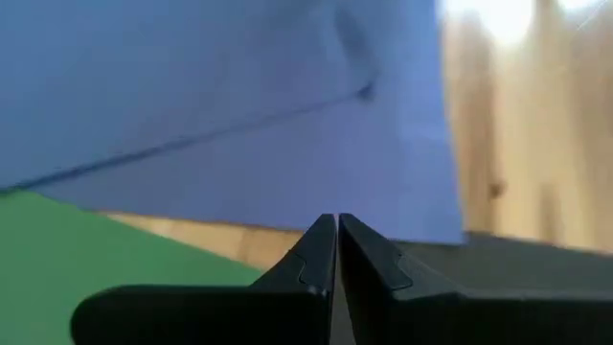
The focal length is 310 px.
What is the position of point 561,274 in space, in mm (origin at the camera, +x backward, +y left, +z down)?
(-143, -118, 46)

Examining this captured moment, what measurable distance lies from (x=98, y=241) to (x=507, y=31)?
27.0cm

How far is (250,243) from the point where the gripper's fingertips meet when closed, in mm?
55

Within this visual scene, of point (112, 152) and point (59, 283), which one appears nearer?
point (59, 283)

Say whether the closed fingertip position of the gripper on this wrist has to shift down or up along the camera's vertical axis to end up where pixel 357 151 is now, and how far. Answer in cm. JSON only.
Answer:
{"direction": "up", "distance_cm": 3.2}

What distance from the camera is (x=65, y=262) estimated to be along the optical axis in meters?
0.143

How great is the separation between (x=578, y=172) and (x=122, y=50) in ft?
0.895

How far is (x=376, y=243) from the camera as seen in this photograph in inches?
3.12

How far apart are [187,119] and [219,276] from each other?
8.8 centimetres

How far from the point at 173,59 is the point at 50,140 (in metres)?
0.081

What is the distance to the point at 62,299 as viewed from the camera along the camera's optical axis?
137mm

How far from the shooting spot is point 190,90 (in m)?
0.180

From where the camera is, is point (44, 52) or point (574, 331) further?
point (44, 52)

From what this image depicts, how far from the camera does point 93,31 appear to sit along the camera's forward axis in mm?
198

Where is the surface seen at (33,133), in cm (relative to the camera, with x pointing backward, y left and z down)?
(-16.9, 15.2, -2.3)

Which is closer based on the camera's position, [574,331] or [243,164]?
[574,331]

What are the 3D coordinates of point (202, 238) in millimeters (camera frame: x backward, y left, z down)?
(-148, 51, 30)

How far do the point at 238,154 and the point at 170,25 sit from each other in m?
0.108

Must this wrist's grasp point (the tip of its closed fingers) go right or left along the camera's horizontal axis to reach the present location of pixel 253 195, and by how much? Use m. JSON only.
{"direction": "left", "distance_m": 0.038}

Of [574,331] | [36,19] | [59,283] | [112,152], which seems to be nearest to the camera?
[574,331]

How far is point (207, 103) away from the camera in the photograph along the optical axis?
0.580ft

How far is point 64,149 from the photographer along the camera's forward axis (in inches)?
6.52

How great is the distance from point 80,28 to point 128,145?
0.099 metres

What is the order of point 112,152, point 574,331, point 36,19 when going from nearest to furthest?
point 574,331, point 112,152, point 36,19

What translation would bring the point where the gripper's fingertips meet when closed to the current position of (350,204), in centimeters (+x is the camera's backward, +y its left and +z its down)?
(-4.6, -1.0, -0.5)

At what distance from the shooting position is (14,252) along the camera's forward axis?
0.145 meters

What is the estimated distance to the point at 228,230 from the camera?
0.491ft
